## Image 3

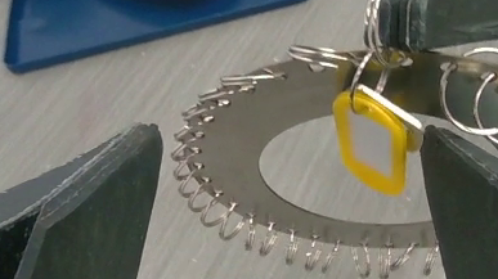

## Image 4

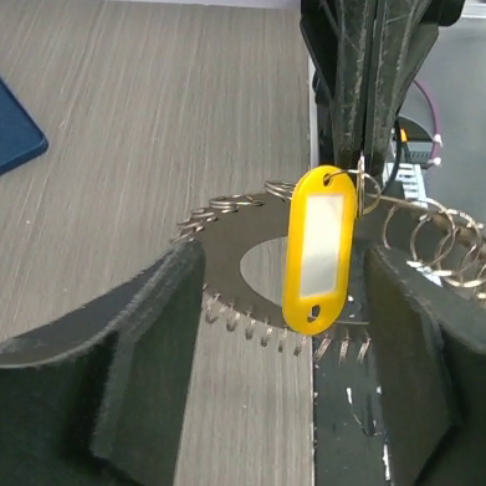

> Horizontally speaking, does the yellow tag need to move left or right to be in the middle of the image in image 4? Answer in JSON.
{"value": "left"}
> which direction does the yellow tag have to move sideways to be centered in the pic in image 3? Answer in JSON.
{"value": "left"}
